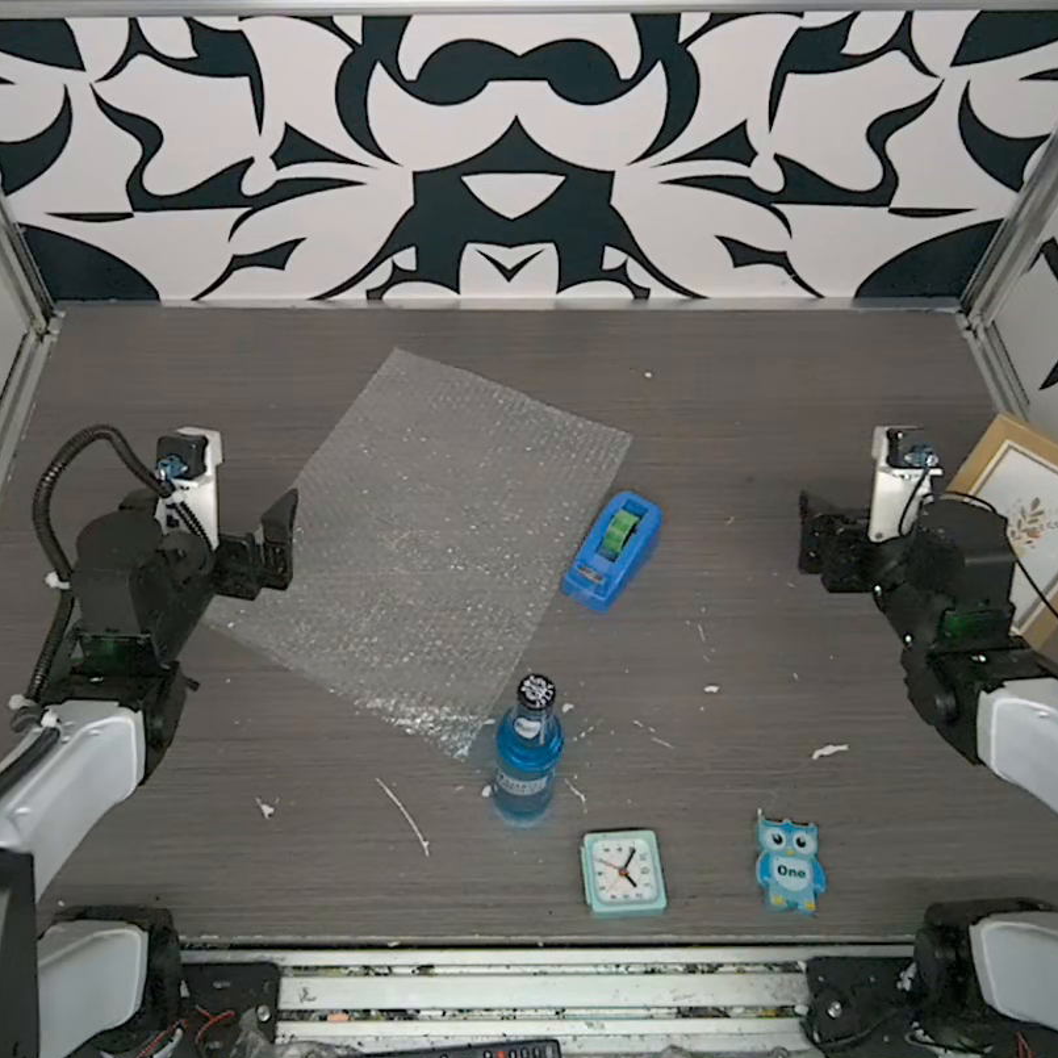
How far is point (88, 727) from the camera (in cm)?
59.5
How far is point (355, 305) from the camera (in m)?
1.262
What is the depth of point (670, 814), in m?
0.857
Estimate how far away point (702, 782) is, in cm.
87.7
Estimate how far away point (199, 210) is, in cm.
115.9
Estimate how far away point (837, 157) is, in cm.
112.1
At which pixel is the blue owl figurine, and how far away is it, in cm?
(793, 874), 81.0 cm
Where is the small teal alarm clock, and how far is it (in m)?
(623, 873), 0.802 m
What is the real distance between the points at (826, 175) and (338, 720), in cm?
80.0
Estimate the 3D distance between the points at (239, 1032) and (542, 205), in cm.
85.7
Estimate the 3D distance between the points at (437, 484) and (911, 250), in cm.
65.7
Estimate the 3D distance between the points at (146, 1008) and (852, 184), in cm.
104.9
